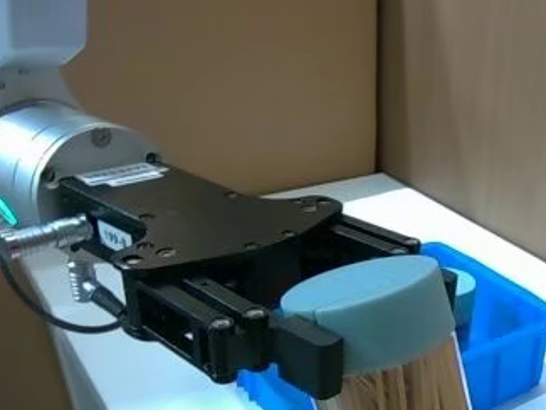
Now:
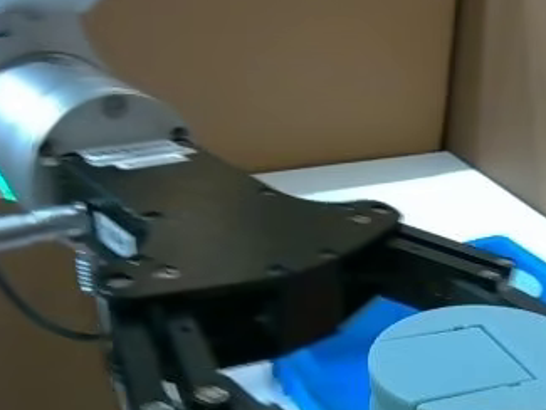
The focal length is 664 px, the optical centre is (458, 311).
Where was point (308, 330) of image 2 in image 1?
[275, 294]
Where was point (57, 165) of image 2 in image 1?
[58, 187]
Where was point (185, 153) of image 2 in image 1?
[161, 171]
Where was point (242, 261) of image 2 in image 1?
[221, 242]
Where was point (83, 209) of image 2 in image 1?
[84, 219]
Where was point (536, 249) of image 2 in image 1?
[468, 250]
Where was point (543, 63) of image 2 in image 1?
[461, 83]
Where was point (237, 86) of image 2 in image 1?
[176, 125]
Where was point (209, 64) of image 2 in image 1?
[147, 106]
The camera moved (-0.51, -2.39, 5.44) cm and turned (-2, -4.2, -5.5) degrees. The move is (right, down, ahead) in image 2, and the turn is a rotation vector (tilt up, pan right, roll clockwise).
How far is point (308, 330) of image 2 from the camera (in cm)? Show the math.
Match in image 1: (275, 294)
Lens distortion: small
With the camera's turn undone = (275, 294) rotated by (2, 4.2, 5.5) degrees = (330, 256)
Disparity in y = 256 − 330 = -74 px
Pixels from centre = 256 − 311 = -55 px
Depth = (focal length × move down − pixels from centre × move ahead) / disparity = (664 × (-2.39) − (-55) × 5.44) / (-74) = (-1586.96 − (-299.2)) / (-74) = -1287.76 / (-74) = 17.4 cm
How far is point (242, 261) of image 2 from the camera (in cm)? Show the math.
Match in image 1: (221, 242)
Lens distortion: small
With the camera's turn undone = (221, 242) rotated by (2, 4.2, 5.5) degrees = (282, 201)
Disparity in y = 201 − 261 = -60 px
Pixels from centre = 201 − 311 = -110 px
Depth = (focal length × move down − pixels from centre × move ahead) / disparity = (664 × (-2.39) − (-110) × 5.44) / (-60) = (-1586.96 − (-598.4)) / (-60) = -988.56 / (-60) = 16.5 cm
